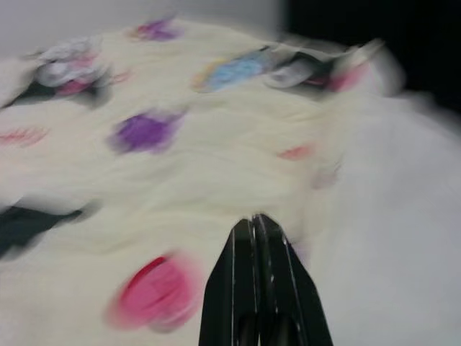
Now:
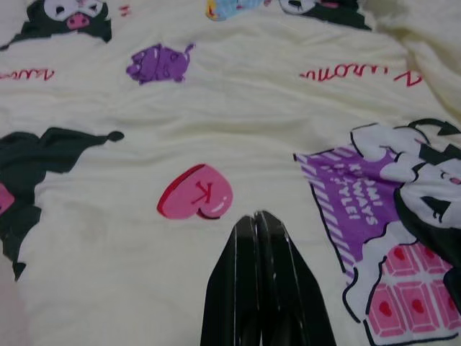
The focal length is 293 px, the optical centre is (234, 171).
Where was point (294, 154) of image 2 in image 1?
hidden
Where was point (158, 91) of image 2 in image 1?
[135, 164]
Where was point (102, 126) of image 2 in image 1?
[73, 200]
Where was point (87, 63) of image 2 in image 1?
[70, 131]
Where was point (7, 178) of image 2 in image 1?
out of view
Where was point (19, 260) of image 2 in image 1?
out of view
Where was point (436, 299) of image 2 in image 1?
out of view
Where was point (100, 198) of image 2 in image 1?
[51, 292]
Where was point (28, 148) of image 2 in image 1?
out of view
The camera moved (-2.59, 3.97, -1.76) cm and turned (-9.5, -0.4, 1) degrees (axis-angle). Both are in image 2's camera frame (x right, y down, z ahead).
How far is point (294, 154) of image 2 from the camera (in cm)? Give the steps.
Match in image 1: hidden, so can't triangulate
Depth: about 30.4 cm
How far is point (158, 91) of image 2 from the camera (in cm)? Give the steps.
Match in image 1: (135, 164)
Lens distortion: small
Corrected for the turn = (135, 164) rotated by (9.5, 0.4, -1) degrees = (135, 117)
Disparity in y = 117 - 91 = 26 px
Pixels from centre = 117 - 171 = -54 px
Depth = (focal length * move down - pixels from centre * move ahead) / disparity = (293 * 3.97 - (-54) * (-1.76)) / 26 = (1163.21 - 95.04) / 26 = 1068.17 / 26 = 41.1 cm
